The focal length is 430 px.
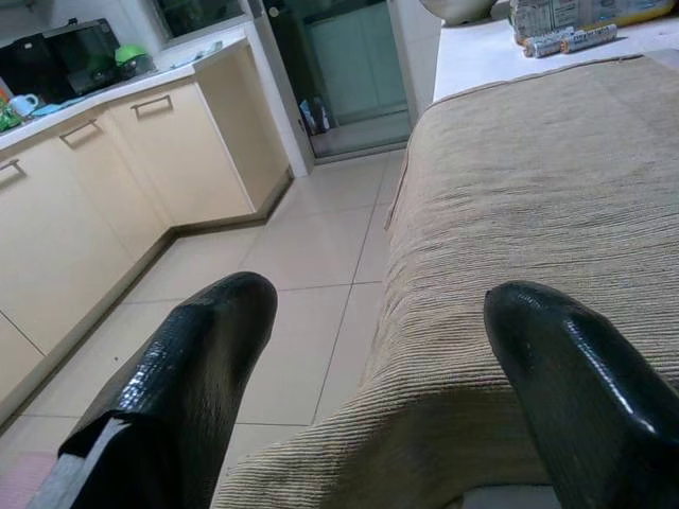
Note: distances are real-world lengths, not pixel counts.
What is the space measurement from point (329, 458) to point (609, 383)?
11.5cm

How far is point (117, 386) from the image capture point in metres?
0.06

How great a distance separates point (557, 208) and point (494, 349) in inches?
5.22

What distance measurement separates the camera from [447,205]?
9.28 inches

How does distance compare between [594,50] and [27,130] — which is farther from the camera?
[27,130]

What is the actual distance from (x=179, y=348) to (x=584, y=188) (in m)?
0.21

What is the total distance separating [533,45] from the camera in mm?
427

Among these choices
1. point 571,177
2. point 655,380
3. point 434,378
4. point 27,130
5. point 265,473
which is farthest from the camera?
point 27,130

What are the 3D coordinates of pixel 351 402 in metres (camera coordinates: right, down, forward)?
(0.004, 0.055, 0.157)

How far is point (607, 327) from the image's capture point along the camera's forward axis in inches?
2.81

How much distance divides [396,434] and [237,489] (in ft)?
0.24

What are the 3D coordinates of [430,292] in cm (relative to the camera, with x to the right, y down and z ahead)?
(3.8, 1.6, 17.9)

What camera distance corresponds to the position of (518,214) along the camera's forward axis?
0.21 meters

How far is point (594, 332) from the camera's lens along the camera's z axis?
0.229ft

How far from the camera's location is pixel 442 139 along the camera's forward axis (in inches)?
12.55

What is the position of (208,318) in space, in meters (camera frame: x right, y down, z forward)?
(-0.023, 0.011, 0.074)

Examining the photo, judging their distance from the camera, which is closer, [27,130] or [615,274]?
[615,274]

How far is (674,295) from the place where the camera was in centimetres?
14.1

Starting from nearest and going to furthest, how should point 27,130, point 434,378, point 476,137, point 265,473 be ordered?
point 434,378, point 265,473, point 476,137, point 27,130

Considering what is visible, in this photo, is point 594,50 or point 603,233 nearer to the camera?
point 603,233

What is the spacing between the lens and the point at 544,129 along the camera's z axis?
0.28 m

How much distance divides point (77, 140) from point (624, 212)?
1629 millimetres

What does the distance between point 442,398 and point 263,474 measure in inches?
3.22
